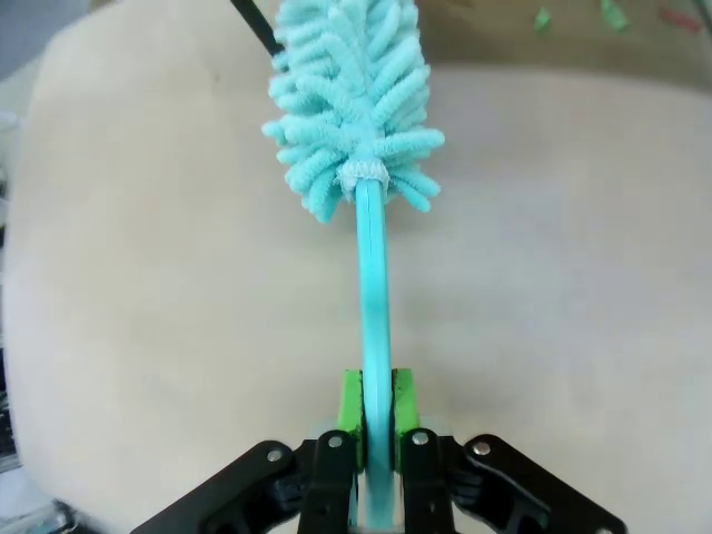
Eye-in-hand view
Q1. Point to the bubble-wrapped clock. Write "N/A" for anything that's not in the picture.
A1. N/A

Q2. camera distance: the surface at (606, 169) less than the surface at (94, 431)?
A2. Yes

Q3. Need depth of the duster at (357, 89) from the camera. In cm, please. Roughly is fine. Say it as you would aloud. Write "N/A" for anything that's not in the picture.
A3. Thirteen centimetres

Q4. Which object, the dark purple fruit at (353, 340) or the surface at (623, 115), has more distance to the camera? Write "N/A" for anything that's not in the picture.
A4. N/A

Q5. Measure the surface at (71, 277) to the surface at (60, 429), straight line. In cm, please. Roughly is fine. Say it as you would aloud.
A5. Seventeen centimetres

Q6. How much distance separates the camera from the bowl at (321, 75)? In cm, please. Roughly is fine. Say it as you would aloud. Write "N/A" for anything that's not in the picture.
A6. N/A

